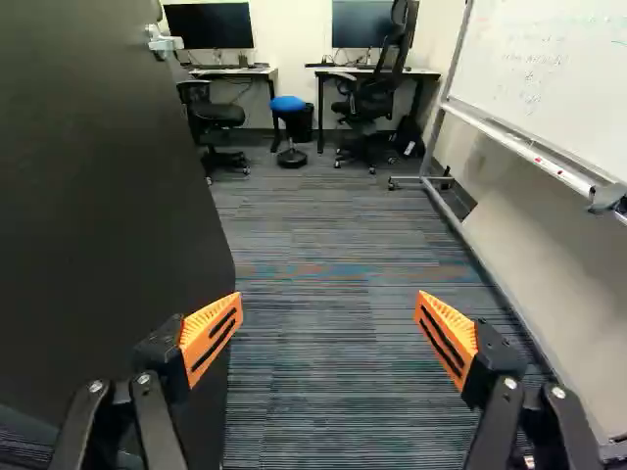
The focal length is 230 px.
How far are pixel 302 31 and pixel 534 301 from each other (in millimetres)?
3106

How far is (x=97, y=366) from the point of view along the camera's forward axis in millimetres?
281

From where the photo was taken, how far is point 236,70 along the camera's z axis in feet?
7.527

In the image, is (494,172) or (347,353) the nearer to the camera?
(347,353)

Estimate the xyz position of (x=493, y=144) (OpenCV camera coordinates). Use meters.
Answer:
(1.146, -0.677, 1.550)

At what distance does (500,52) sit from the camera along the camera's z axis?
3.638 feet

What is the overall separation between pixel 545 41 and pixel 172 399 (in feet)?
4.840

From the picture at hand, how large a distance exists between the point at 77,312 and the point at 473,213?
1777 mm

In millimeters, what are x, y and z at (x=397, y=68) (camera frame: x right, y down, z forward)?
(600, -1419, 1855)

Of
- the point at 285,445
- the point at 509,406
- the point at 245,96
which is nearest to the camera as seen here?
the point at 509,406

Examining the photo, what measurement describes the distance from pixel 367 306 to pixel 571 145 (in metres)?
0.984

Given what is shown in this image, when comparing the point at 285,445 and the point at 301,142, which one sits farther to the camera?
the point at 301,142

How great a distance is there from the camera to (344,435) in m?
0.785

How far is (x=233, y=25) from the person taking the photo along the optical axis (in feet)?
7.489

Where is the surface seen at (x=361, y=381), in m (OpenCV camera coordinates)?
(0.156, 0.533, 0.910)

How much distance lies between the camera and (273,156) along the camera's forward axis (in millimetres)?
2648

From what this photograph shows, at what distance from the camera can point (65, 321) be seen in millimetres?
240

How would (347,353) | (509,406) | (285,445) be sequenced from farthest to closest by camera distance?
1. (347,353)
2. (285,445)
3. (509,406)

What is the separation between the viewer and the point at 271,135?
3193 millimetres

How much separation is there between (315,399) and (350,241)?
929 millimetres

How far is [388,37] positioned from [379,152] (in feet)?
3.828

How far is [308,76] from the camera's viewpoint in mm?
2723

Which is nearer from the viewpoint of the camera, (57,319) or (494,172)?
(57,319)
